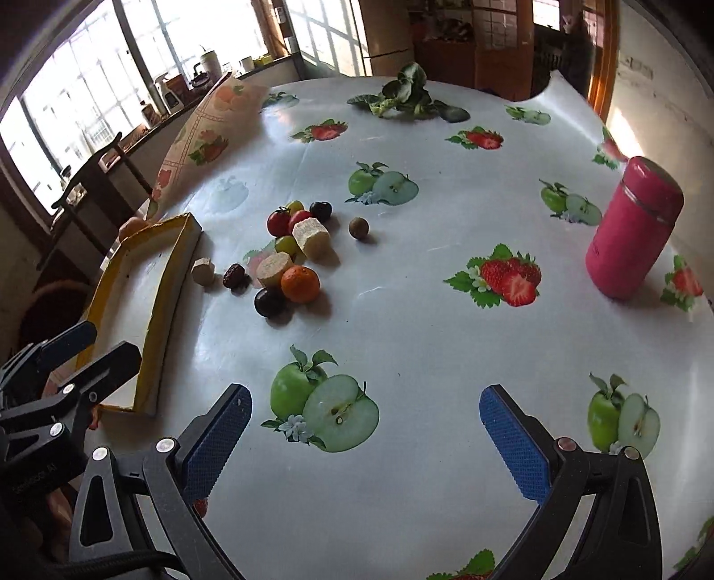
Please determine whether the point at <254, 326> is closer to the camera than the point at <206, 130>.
yes

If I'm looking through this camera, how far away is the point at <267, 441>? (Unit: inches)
7.4 in

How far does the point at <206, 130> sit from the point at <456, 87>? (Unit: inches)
21.0 in

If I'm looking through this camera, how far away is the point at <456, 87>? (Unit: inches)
16.0 in

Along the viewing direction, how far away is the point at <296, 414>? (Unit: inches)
7.8 in

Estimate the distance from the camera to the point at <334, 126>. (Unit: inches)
15.5 in

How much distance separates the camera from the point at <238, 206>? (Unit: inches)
14.5 in

